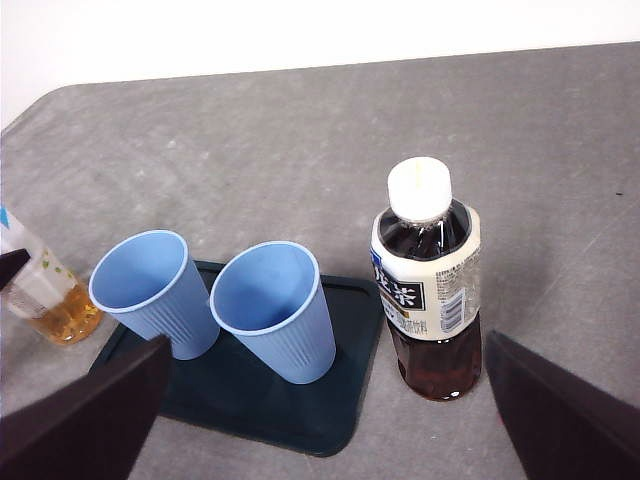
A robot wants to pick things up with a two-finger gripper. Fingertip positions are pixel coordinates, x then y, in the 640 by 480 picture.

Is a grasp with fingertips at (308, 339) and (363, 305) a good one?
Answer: No

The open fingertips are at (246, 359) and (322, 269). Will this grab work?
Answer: Yes

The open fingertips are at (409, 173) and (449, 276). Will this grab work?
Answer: Yes

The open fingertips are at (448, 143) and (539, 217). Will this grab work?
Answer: No

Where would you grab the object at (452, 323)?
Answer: [[359, 238], [494, 217]]

